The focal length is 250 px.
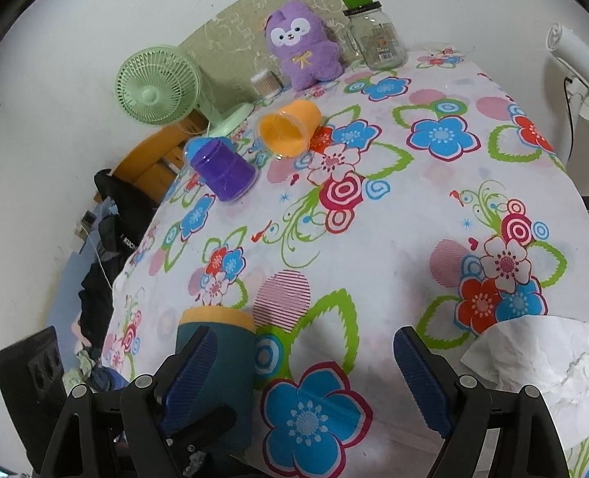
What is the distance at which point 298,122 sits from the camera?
27.7cm

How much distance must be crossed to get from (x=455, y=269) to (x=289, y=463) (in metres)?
0.183

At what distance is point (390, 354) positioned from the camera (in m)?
0.140

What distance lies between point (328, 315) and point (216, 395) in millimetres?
100

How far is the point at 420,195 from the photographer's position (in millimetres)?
195

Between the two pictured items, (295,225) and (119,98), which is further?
(119,98)

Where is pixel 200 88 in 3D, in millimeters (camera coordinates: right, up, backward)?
(-212, 341, -461)

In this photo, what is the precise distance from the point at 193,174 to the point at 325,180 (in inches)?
15.16

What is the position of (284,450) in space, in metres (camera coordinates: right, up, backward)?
(-0.009, -0.150, -0.132)

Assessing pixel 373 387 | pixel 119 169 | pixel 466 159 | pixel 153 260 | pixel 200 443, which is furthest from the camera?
pixel 119 169

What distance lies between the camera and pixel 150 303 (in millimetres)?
336

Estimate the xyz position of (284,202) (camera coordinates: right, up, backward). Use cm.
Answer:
(-1.1, 4.2, -28.4)

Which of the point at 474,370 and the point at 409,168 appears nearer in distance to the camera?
the point at 474,370

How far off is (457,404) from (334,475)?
0.378ft

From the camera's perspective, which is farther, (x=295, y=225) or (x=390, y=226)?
(x=295, y=225)

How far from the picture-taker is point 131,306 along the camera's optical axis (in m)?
0.372

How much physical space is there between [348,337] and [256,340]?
0.271 ft

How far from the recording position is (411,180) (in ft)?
0.684

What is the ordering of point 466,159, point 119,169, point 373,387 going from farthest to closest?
point 119,169 > point 466,159 > point 373,387

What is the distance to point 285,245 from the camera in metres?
0.245

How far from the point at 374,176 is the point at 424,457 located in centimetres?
24.0

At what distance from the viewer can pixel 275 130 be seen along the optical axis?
12.95 inches

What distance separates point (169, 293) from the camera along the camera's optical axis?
31.7cm
